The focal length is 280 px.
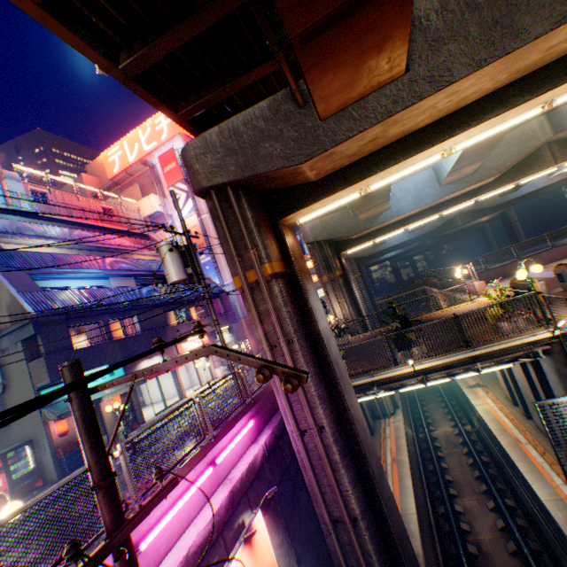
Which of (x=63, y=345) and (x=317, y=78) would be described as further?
(x=63, y=345)

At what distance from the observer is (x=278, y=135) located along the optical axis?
7480mm

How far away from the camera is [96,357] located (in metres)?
14.9

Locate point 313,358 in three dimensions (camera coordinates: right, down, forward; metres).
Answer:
(0.88, 2.21, 8.38)

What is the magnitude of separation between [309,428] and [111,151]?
4529 centimetres

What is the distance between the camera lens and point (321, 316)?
9.45m

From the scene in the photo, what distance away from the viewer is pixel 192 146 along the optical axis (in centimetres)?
834

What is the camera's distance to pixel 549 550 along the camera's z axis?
32.9ft

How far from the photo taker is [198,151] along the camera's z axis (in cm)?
828

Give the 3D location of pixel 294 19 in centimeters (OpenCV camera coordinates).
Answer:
(17, -412, 443)

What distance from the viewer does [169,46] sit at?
218 inches

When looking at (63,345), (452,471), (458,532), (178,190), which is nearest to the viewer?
(458,532)

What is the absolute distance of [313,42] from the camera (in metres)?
4.93

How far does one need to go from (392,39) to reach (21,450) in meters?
19.7

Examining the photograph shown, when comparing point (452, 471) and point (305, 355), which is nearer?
point (305, 355)

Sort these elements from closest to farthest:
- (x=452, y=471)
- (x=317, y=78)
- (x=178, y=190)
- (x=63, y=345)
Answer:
(x=317, y=78)
(x=63, y=345)
(x=452, y=471)
(x=178, y=190)

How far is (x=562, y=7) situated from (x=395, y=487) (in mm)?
17109

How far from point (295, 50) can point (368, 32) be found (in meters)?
1.43

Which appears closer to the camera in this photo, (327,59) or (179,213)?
(327,59)

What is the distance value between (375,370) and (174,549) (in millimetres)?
8410

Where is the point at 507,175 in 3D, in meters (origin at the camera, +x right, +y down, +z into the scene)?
(14.70, -7.07, 18.62)

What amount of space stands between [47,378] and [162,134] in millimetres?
33476

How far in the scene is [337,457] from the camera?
785 cm
